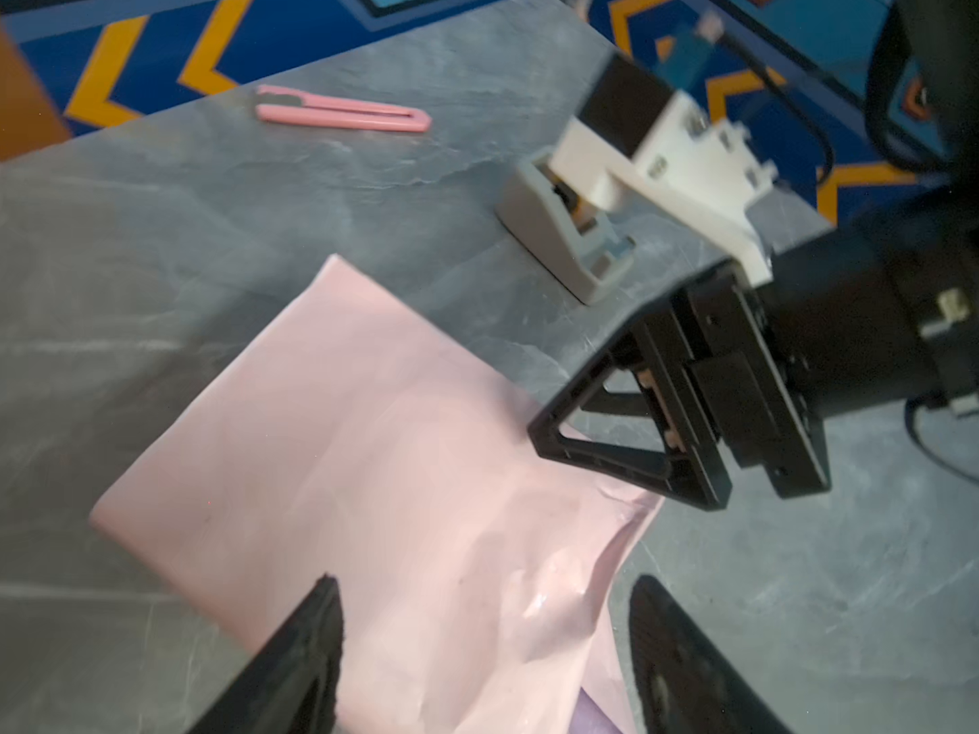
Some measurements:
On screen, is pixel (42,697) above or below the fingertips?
Pixel (42,697) appears below the fingertips in the image.
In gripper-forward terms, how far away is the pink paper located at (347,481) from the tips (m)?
0.088 meters in the pointing direction.
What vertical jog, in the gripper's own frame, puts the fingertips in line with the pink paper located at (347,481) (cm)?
It's 4.8 centimeters down in the gripper's frame.
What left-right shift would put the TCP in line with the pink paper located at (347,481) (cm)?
5.8 centimeters to the left, approximately.
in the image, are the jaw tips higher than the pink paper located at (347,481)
No.
